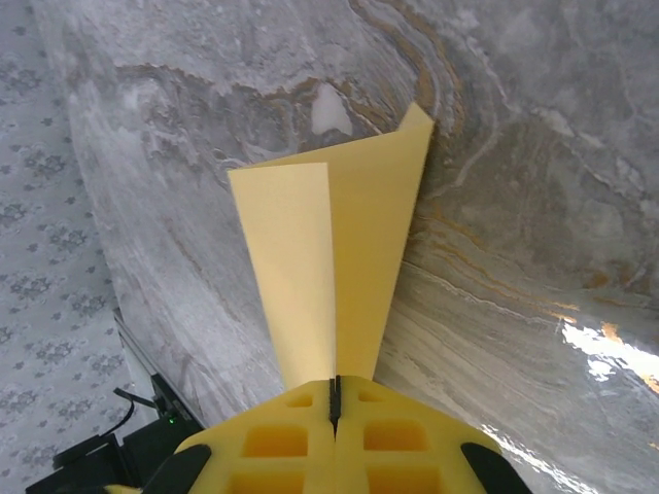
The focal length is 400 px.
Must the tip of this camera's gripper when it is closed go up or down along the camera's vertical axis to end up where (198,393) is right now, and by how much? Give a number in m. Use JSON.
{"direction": "down", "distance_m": 0.111}

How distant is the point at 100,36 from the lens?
31.6cm

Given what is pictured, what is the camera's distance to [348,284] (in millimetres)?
125

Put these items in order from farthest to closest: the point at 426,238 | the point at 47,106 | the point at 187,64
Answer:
the point at 47,106
the point at 187,64
the point at 426,238

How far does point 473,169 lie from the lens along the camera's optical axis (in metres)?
0.11

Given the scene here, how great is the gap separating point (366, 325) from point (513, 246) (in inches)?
2.15

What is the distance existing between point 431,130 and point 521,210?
1.30 inches

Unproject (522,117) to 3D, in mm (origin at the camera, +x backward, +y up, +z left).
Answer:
(-94, 31, -45)

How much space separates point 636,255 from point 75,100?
1.740 feet

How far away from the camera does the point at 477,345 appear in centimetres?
12.3

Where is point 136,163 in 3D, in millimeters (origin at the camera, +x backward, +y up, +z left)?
(-338, 71, 164)

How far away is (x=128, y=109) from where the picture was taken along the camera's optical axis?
31.4 centimetres

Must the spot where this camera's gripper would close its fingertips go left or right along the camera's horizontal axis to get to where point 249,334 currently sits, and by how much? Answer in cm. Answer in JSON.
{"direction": "left", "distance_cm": 5.3}

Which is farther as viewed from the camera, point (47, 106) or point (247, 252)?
point (47, 106)

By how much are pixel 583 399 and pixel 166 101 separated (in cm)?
26.0

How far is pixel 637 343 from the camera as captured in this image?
8.9cm

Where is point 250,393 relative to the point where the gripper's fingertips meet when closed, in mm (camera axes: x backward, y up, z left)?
(-193, -69, 58)

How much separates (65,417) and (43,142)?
0.45 meters

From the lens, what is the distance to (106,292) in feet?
2.21

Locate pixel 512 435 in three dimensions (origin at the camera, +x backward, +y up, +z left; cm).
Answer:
(-12.2, -5.8, -5.6)

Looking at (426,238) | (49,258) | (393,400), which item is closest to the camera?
(393,400)

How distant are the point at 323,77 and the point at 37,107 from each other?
601mm

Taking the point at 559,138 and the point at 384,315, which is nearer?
the point at 559,138

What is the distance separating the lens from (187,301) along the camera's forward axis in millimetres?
338

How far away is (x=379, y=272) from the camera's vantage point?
0.13 m

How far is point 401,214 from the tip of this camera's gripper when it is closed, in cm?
5.7

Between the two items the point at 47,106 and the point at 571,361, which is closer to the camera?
the point at 571,361
